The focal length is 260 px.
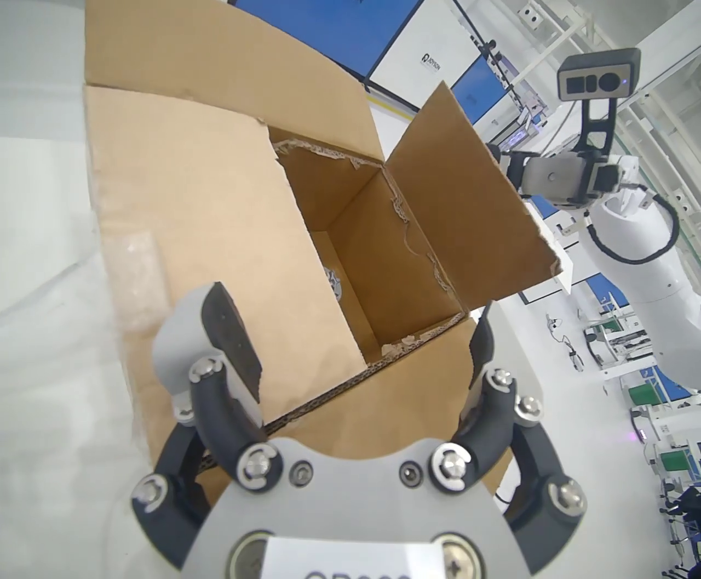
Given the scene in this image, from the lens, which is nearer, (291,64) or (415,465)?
(415,465)

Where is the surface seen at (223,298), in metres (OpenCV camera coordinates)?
(-0.054, 0.003, 0.105)

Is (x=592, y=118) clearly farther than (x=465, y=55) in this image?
No

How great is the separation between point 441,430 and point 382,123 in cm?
290.0

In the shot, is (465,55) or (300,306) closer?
(300,306)

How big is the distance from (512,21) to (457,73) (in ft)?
9.538

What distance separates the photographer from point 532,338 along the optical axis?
8.261ft

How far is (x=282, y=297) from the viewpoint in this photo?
0.534 ft

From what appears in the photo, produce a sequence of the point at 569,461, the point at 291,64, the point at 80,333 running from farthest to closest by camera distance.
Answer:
the point at 569,461
the point at 291,64
the point at 80,333

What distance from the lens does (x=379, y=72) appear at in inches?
97.95

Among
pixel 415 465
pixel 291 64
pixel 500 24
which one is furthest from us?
pixel 500 24

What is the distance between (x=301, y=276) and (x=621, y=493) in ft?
13.158

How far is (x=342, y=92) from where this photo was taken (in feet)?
1.037

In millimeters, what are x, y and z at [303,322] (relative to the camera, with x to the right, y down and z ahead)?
(-32, 20, 165)

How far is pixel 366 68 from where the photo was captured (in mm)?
2385

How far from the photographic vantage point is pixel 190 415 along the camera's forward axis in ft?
0.265

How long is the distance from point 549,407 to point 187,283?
282.0 cm

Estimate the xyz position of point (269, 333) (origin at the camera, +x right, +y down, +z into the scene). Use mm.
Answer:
(-49, 25, 148)

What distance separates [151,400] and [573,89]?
1.353 feet

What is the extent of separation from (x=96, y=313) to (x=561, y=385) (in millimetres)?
3291

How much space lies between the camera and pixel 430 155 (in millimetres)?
300

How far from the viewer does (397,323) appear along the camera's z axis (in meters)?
0.373

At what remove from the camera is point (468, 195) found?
0.280 meters
